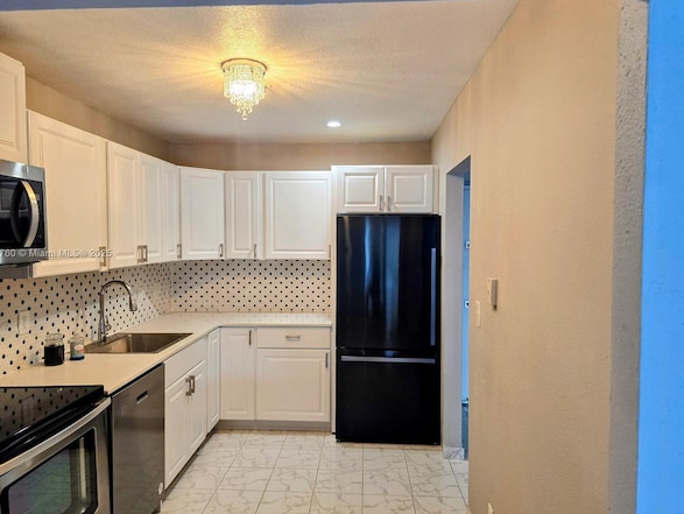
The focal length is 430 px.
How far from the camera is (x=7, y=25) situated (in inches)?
64.9

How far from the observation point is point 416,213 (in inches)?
129

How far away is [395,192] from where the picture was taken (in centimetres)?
330

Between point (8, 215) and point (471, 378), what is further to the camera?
point (471, 378)

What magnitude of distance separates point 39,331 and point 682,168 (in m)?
2.76

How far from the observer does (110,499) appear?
192 cm

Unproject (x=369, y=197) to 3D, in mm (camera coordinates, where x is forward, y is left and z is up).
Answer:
(3321, -217, 464)

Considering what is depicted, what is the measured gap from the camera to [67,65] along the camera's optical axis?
2.07 meters

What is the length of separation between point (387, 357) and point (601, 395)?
2.33 meters

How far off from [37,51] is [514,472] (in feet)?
8.74

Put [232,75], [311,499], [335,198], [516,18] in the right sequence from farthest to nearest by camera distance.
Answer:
[335,198] → [311,499] → [232,75] → [516,18]

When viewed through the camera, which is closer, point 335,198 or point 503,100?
point 503,100

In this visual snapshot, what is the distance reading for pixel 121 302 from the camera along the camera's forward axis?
312 cm

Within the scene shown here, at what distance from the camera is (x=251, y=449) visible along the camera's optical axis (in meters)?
3.19

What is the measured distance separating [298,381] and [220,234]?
4.57 feet

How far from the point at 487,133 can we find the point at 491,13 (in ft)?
1.60

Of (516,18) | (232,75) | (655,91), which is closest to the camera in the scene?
(655,91)

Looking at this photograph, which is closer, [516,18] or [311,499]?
[516,18]

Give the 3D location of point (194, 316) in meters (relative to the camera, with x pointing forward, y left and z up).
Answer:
(3.74, 1.31, -0.52)

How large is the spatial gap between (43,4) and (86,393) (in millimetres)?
1617

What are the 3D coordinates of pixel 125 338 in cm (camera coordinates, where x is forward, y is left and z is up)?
(297, 152, -57)

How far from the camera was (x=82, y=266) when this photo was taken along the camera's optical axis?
2.22 m

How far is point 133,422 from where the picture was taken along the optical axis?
2117mm
